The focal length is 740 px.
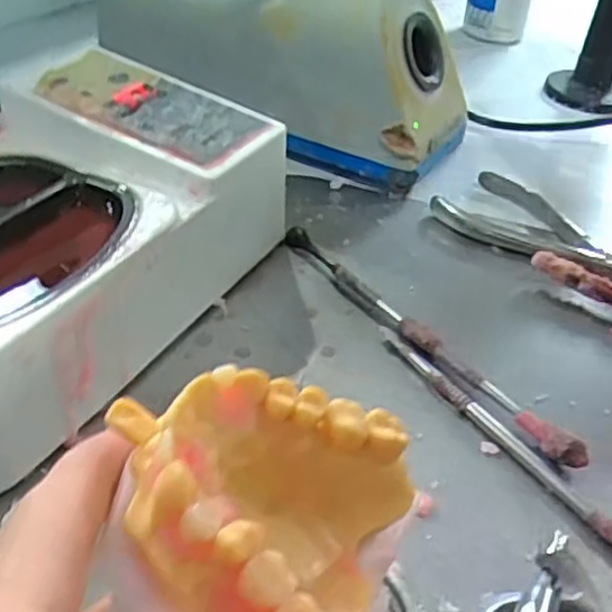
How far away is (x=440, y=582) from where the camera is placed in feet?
0.70

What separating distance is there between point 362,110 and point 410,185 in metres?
0.05

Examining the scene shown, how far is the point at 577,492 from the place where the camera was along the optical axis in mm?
251

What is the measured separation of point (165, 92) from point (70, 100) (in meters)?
0.04

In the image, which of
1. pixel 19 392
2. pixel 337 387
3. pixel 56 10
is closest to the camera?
pixel 19 392

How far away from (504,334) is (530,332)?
0.01 metres

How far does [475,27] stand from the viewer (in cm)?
62.9

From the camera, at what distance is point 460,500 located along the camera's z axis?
23.9 cm

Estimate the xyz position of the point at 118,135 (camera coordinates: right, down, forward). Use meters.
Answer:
(-0.074, -0.067, 0.293)

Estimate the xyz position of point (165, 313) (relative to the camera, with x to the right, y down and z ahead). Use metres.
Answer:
(-0.053, 0.003, 0.279)

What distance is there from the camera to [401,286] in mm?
330

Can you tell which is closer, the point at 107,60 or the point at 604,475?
the point at 604,475

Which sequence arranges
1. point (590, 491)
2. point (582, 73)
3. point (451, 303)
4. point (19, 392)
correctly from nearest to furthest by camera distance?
point (19, 392)
point (590, 491)
point (451, 303)
point (582, 73)

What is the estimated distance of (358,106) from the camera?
0.39 meters

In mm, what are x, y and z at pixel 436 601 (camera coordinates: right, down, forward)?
(37, 84, 208)

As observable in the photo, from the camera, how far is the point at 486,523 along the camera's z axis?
0.23 metres

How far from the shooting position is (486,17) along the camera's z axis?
2.020 ft

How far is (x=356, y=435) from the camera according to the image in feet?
0.53

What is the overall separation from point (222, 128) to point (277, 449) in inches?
7.25

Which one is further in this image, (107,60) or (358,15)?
(358,15)

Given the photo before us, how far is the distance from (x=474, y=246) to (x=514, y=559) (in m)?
0.18

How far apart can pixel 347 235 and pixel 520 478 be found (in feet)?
0.51

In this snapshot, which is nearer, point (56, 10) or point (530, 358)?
point (530, 358)
